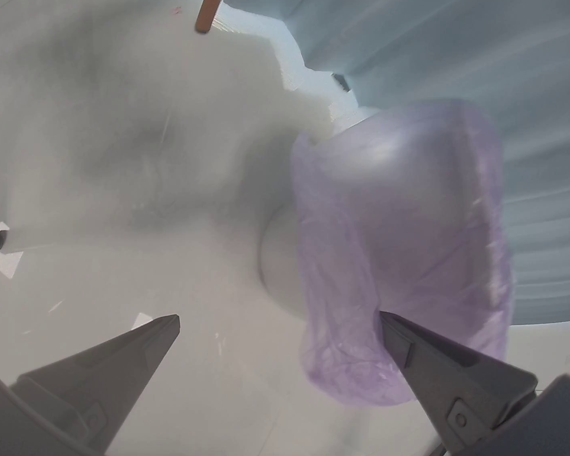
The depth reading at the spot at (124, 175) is 7 inches.
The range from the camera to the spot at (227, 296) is 9 inches.
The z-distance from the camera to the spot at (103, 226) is 7 inches.
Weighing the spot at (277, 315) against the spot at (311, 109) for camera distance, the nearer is the spot at (277, 315).
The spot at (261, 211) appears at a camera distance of 11 inches.
